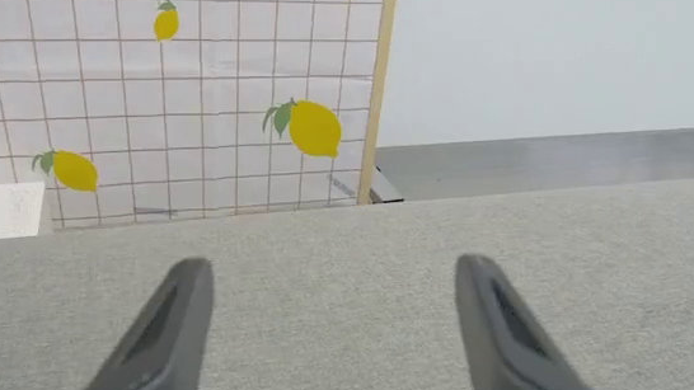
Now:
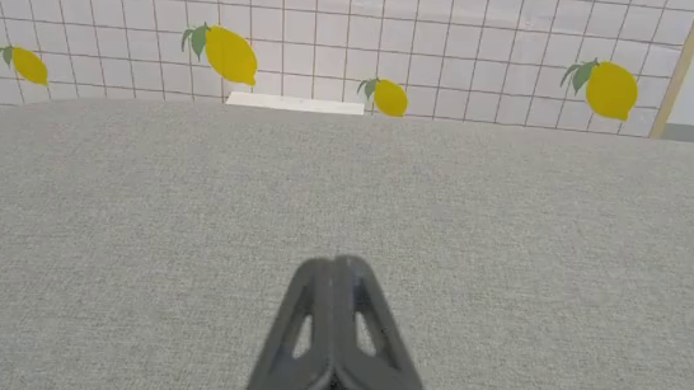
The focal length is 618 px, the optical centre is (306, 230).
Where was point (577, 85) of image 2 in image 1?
[280, 128]
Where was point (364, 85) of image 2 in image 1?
[38, 160]
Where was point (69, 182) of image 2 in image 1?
out of view
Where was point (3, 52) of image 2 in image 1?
out of view
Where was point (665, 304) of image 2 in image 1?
out of view
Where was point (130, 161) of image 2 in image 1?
out of view
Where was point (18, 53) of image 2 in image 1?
out of view
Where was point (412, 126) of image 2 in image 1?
out of view
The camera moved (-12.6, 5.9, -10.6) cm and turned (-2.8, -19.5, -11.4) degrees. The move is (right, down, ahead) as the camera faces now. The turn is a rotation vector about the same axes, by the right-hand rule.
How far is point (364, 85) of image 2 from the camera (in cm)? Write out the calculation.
In image 1: (38, 160)
Lens distortion: small
With the camera's turn undone = (38, 160) rotated by (2.8, 19.5, 11.4) degrees = (281, 108)
Parallax in x = 281 − 364 = -83 px
Pixels from centre = 281 − 306 = -25 px
Depth = (focal length × move right − pixels from centre × move ahead) ÷ parallax = (618 × (-12.6) − (-25) × (-10.6)) ÷ (-83) = (-7786.8 − 265) ÷ (-83) = -8051.8 ÷ (-83) = 97.0 cm
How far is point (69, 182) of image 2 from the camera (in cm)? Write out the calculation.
In image 1: out of view, so can't triangulate
Estimated depth ≈ 38.6 cm
